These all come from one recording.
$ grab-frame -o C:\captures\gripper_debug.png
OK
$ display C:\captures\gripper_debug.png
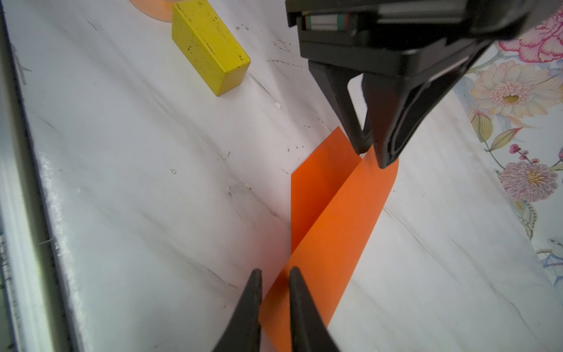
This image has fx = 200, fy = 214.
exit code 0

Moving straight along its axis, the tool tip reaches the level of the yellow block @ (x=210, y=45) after 0.107 metres.
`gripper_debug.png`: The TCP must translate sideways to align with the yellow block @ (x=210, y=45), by 0.045 metres left.
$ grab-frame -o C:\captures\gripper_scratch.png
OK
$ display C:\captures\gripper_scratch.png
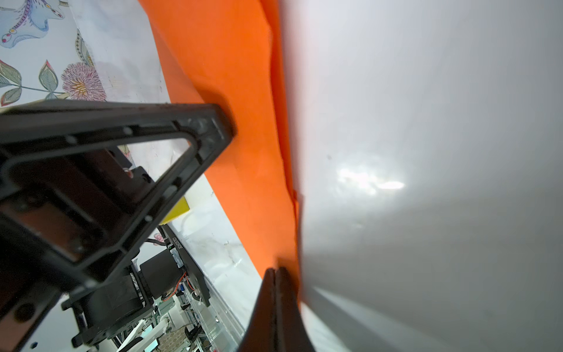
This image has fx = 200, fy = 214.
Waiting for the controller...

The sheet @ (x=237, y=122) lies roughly 0.070 metres from the fingertips.
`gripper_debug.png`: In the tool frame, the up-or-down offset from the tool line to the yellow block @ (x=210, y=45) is 0.097 metres up.
